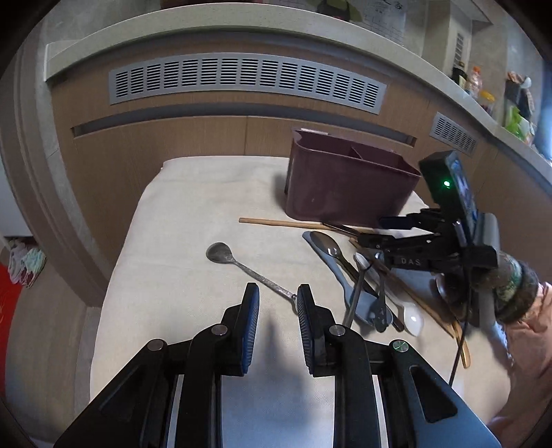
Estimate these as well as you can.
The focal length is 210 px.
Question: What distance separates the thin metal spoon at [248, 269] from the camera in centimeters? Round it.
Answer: Approximately 22 cm

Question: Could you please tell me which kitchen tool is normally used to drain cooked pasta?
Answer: A colander.

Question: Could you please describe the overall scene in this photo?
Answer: A pale work surface is set against a wooden panel with vents, under a light-coloured ledge. Several utensils lie scattered on it, many of them gathered towards the right. Black gripper fingers reach in from the bottom, and another dark gripper device is visible on the right.

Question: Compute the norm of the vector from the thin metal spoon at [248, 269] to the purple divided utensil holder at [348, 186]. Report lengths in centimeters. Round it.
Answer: Approximately 16 cm

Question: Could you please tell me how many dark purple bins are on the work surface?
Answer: Just one.

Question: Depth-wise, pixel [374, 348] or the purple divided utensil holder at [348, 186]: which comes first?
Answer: Pixel [374, 348]

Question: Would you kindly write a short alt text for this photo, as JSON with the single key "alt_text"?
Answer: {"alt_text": "Black gripper fingers in front of a pale surface with scattered utensils and a dark purple container"}

